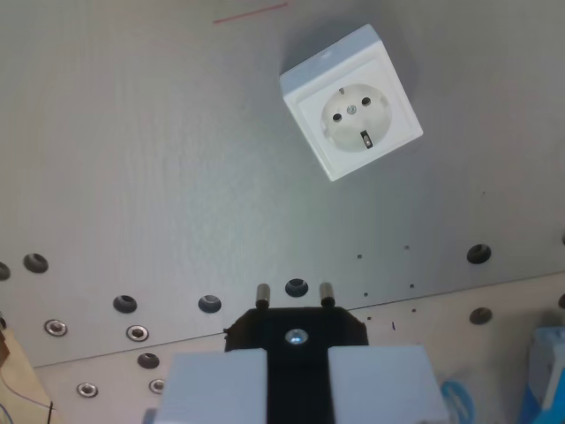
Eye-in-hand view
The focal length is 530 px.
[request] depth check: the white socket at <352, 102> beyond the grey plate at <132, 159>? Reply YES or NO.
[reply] NO
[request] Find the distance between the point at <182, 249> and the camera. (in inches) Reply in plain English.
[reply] Measured from the camera, the point at <182, 249> is 15.5 in away.
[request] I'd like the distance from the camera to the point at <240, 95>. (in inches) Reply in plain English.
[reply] The point at <240, 95> lies at roughly 13.4 in from the camera.
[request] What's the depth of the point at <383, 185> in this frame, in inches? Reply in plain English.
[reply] The camera sees the point at <383, 185> at a depth of 14.7 in.
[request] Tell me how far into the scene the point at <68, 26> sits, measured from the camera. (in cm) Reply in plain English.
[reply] The point at <68, 26> appears at a camera distance of 31.9 cm.
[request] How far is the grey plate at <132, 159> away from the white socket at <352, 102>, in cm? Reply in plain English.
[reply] The actual distance between the grey plate at <132, 159> and the white socket at <352, 102> is close to 15.1 cm.
